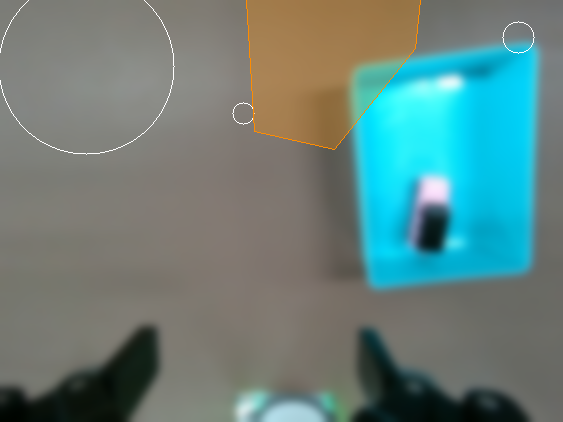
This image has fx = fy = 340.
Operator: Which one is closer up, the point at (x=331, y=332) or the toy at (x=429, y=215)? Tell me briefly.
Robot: The toy at (x=429, y=215), it seems.
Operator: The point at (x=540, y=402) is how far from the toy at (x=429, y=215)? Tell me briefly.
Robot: Straight line: 45.5 centimetres.
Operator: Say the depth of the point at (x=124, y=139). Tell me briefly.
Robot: Roughly 57.5 centimetres from the viewpoint.
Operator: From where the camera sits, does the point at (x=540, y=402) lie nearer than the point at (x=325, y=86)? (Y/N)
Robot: N
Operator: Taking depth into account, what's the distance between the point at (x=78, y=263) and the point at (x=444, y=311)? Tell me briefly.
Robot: That's roughly 68.0 centimetres.
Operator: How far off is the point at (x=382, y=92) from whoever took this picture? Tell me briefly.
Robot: I'd say 54.7 centimetres.
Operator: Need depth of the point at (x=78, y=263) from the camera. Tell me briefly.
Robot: Close to 62.5 centimetres.
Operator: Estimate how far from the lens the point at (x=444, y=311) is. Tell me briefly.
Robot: It's 61.7 centimetres away.
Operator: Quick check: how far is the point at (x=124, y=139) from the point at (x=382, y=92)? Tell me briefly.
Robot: Just about 43.4 centimetres.
